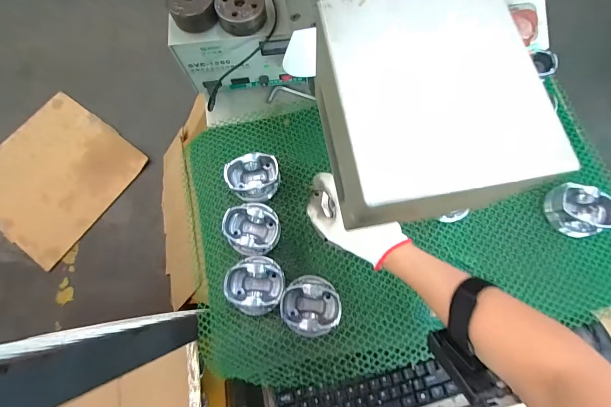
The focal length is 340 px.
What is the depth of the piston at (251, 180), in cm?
54.7
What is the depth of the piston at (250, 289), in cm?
49.0
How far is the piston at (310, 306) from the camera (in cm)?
47.8
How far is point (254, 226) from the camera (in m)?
0.49
